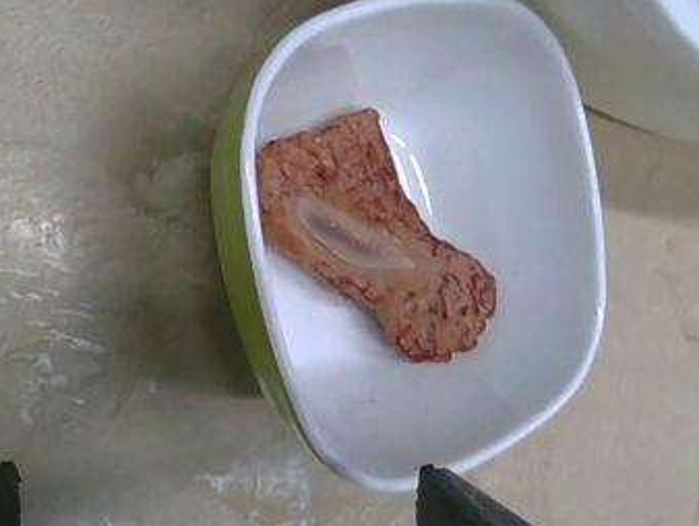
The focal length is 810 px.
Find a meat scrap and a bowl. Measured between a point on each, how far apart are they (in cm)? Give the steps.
Meat scrap: pixel (336, 208), depth ≈ 19.2 cm
Bowl: pixel (464, 73), depth ≈ 20.0 cm
Gap across the image ≈ 4.8 cm
Depth gap = 20.0 - 19.2 = 0.8 cm
Straight-line distance = √(gap across the image² + depth gap²) = √(4.8² + 0.8²) = 4.9 cm
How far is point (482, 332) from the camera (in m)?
0.21
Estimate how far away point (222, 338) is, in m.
0.20
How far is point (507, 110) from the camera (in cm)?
20.4
